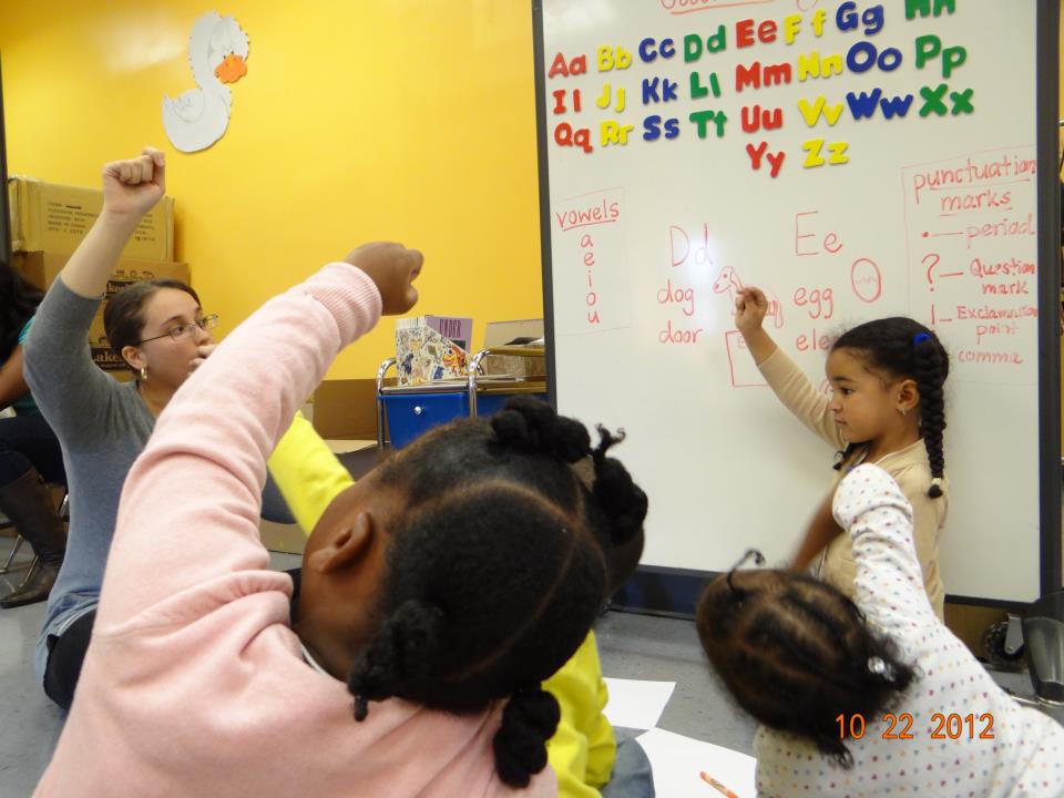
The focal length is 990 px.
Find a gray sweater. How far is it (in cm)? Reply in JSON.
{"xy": [88, 449], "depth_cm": 186.6}
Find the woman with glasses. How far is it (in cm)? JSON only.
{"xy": [104, 401], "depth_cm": 186.9}
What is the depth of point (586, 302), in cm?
237.8
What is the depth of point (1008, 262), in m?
1.951
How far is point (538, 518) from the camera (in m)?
0.979
